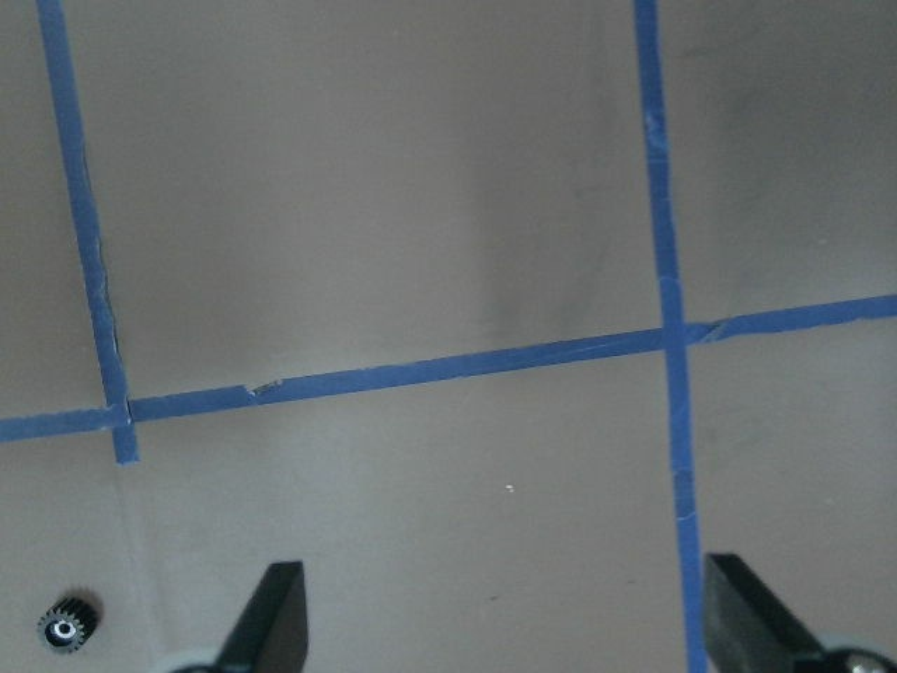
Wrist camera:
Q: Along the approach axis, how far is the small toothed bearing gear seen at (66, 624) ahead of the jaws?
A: Around 15.7cm
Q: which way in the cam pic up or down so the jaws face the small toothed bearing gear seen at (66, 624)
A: Down
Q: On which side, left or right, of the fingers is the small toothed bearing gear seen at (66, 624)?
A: Left
